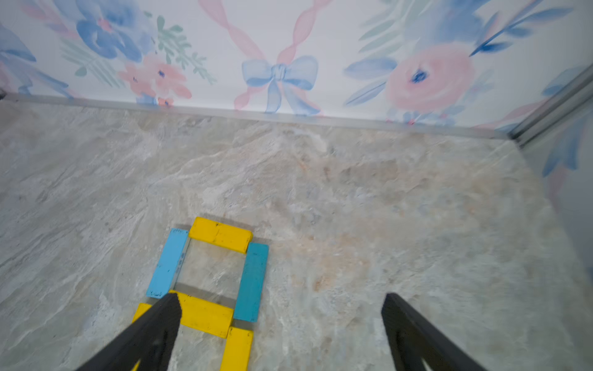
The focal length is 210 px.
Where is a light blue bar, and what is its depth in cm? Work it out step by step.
Location: (167, 269)
Opposite edges: (159, 260), (180, 268)
Apparent size = sqrt((180 - 159)^2 + (268 - 260)^2) = 22 px
True size: about 3.2 cm
Distance from the camera = focal length * true size / apparent size = 210 * 3.2 / 22 = 30.5 cm
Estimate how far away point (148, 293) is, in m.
0.271
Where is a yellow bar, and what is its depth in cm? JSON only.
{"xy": [204, 316], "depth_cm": 25.8}
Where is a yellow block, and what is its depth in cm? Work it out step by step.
Location: (221, 235)
Opposite edges: (192, 226), (248, 242)
Apparent size = sqrt((248 - 192)^2 + (242 - 226)^2) = 58 px
True size: about 8.9 cm
Distance from the camera = focal length * true size / apparent size = 210 * 8.9 / 58 = 32.2 cm
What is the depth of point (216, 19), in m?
0.335
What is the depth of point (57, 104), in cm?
46.7
